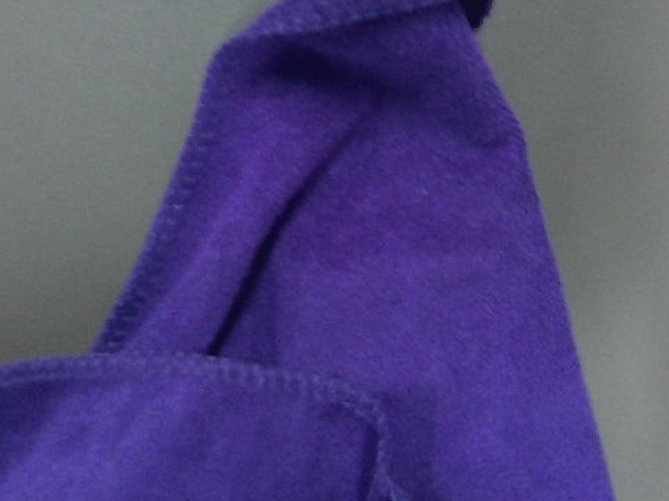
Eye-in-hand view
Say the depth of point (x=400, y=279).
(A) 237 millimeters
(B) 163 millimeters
(B) 163 millimeters
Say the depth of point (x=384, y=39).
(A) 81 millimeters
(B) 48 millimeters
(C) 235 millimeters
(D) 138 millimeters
(D) 138 millimeters
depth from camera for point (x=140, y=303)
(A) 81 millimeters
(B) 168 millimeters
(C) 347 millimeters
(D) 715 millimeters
(B) 168 millimeters
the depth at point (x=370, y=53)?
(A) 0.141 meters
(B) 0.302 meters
(A) 0.141 meters
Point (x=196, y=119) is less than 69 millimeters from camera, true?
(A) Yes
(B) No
(B) No
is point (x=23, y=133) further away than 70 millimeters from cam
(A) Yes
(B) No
(A) Yes
